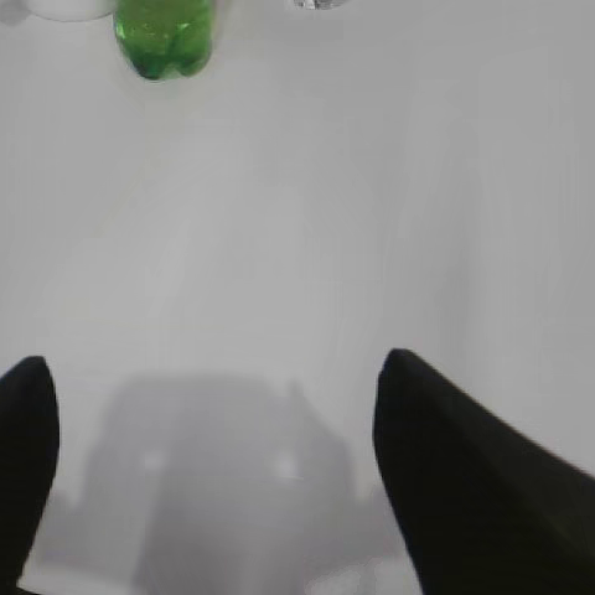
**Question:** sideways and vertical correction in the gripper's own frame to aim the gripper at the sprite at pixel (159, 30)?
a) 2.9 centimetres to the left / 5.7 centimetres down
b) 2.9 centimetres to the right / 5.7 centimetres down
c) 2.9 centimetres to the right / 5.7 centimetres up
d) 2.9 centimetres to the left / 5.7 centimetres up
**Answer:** d)

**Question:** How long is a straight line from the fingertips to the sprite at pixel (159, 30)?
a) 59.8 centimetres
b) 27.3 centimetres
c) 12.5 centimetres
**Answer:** b)

